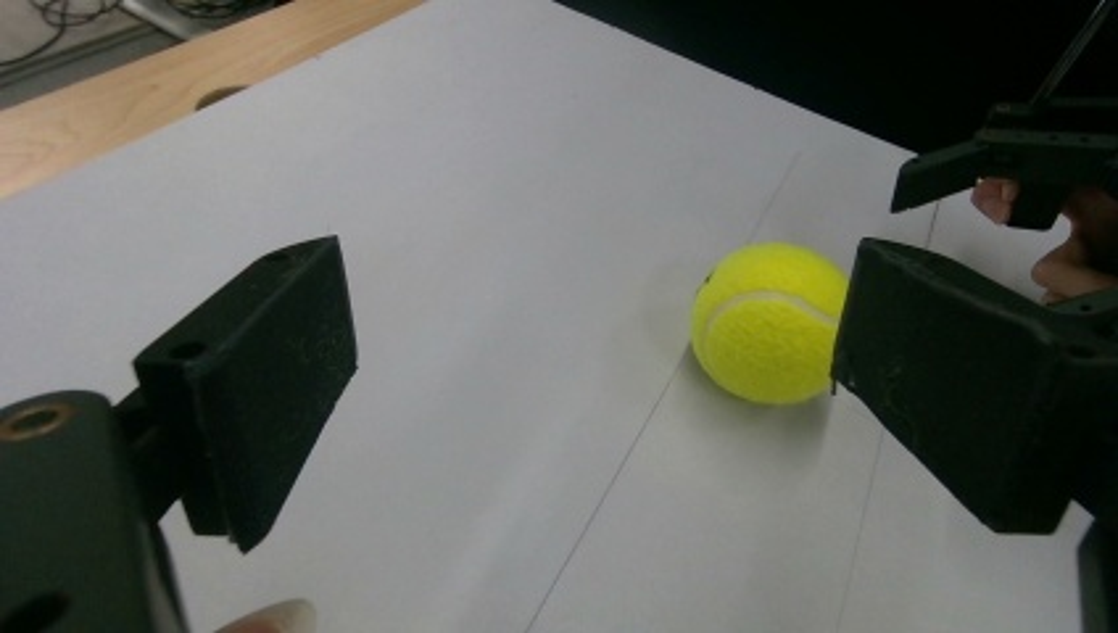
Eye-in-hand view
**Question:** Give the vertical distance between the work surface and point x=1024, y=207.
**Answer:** ~2.7 inches.

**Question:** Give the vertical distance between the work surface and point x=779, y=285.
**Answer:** ~2.5 inches.

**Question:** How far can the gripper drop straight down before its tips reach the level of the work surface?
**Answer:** ~5.0 inches.

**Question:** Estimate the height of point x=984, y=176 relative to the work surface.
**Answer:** ~3.0 inches.

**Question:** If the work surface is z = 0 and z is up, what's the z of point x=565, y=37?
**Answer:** ~0.0 inches.

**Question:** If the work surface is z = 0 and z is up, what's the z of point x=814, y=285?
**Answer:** ~2.5 inches.

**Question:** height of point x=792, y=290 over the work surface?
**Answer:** ~2.5 inches.

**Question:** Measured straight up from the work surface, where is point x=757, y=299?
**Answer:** ~2.3 inches.

